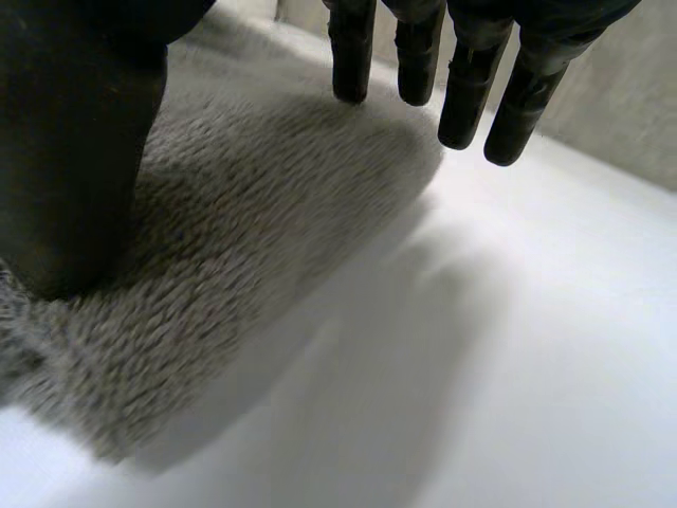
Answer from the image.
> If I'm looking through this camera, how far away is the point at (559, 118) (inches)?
approximately 21.6 in
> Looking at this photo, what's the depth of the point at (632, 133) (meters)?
approximately 0.501 m
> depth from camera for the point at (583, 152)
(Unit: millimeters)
approximately 535 mm
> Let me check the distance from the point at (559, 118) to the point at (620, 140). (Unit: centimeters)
approximately 7.8 cm
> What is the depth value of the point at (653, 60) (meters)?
approximately 0.472 m
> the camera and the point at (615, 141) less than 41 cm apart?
nope
